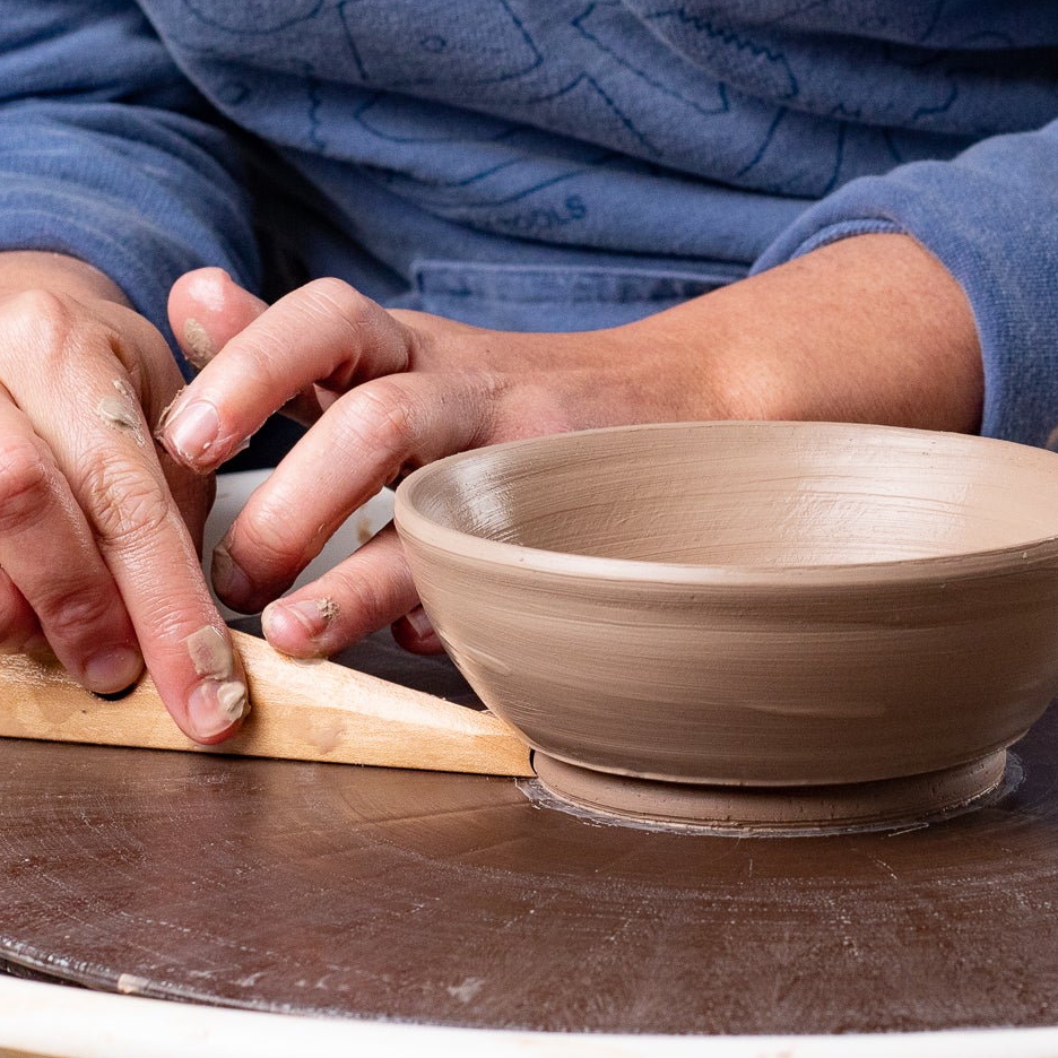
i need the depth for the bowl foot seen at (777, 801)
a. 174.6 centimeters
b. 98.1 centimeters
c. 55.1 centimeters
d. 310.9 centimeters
c
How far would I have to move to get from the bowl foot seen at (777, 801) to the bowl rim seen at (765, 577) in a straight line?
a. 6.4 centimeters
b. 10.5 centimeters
a
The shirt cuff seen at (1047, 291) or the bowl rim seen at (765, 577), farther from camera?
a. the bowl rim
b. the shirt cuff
b
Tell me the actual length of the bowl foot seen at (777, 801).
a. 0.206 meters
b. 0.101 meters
b
